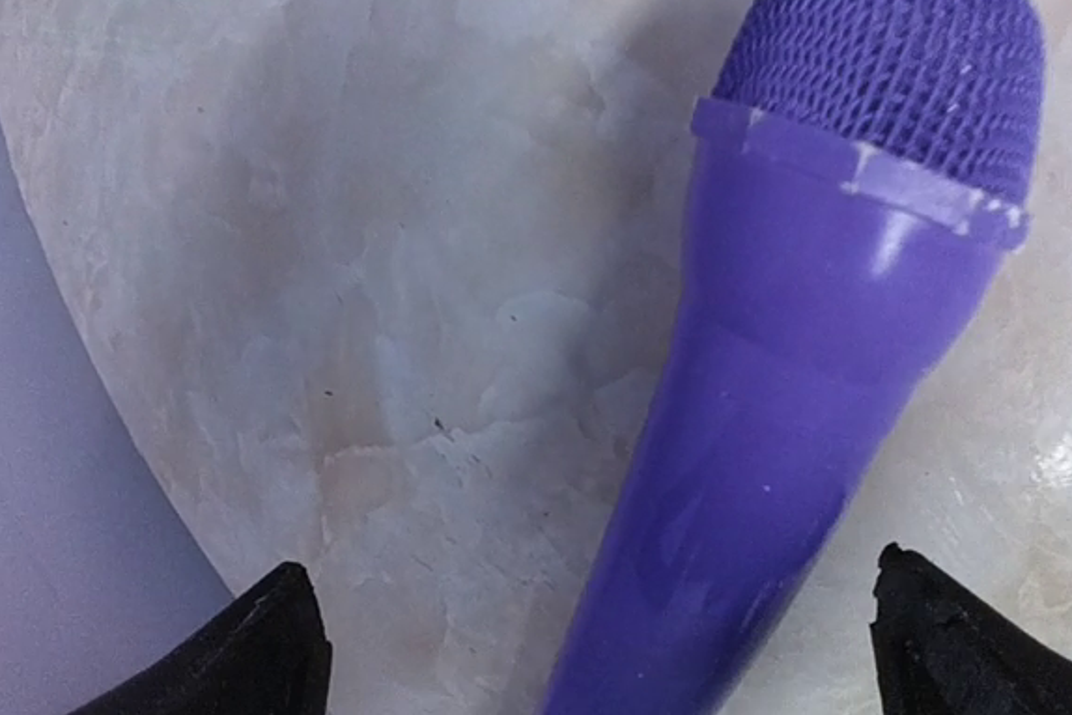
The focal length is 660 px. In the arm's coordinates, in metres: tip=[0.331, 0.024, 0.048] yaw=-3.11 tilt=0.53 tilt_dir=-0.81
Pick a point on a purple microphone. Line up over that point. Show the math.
Purple microphone: at (869, 124)
Spot straight below the gripper: (598, 601)
Offset right in the picture ≈ 0.037 m
Offset up in the picture ≈ 0.068 m
Picture right, in the arm's axes = (cos(yaw), sin(yaw)) = (cos(-3.11), sin(-3.11)) = (-1.000, -0.032)
Picture up, in the arm's axes = (-sin(yaw), cos(yaw)) = (0.032, -1.000)
Move = offset right · picture right + offset up · picture up = 0.037 · (-1.000, -0.032) + 0.068 · (0.032, -1.000) = (-0.035, -0.069) m
Goal = tip + move = (0.331, 0.024) + (-0.035, -0.069) = (0.296, -0.045) m
Length of the move = √((-0.035)² + (-0.069)²) = 0.077 m
Lined up to begin with (within 0.02 m)? 0.077 ≥ 0.02, so no
